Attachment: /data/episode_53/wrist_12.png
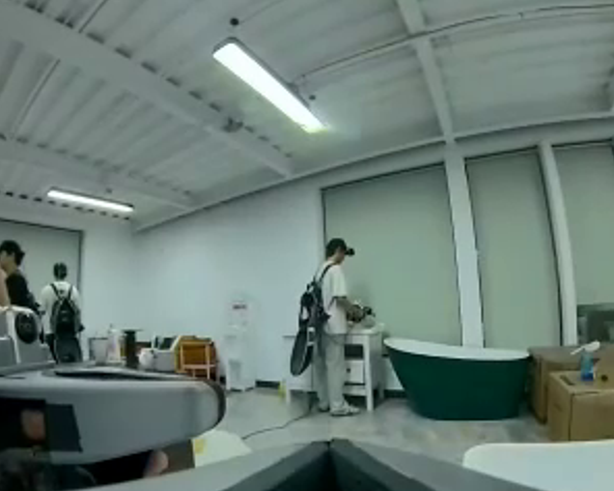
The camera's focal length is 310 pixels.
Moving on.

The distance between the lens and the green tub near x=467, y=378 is 2.27 metres.
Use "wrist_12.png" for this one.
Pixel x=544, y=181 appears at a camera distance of 2.94 metres.
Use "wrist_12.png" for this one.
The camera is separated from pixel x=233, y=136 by 3.34 metres.
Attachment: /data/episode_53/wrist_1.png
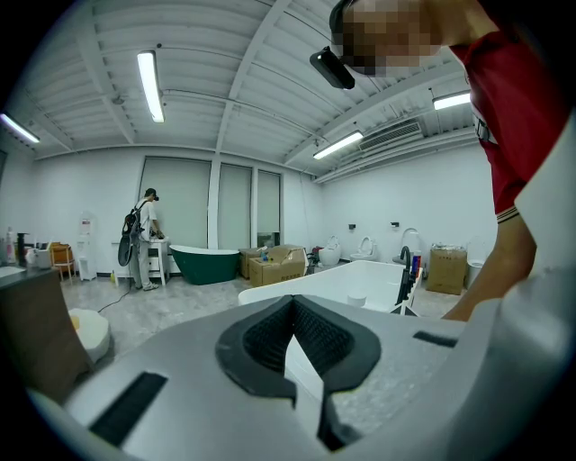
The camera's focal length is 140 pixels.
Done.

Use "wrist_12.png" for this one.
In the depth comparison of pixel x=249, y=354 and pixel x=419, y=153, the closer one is pixel x=419, y=153.
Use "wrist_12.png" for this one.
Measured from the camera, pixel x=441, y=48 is 2.29 metres away.
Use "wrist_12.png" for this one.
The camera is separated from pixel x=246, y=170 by 4.60 metres.
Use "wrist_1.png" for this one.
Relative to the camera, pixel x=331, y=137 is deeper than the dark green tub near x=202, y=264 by 0.57 metres.
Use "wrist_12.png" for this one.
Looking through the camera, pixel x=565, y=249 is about 2.65 metres away.
